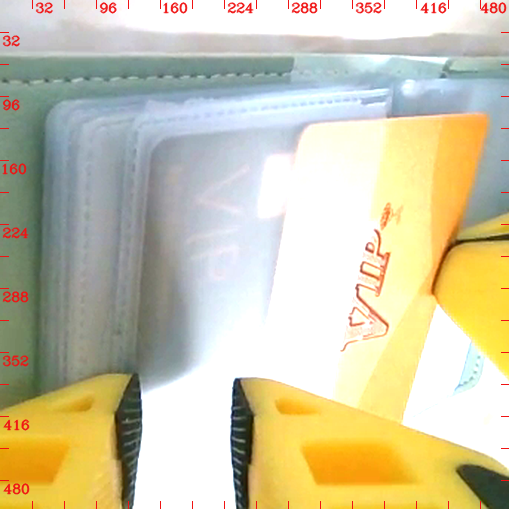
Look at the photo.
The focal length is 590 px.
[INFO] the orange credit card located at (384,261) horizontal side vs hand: right
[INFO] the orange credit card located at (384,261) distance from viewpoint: 12.2 centimeters
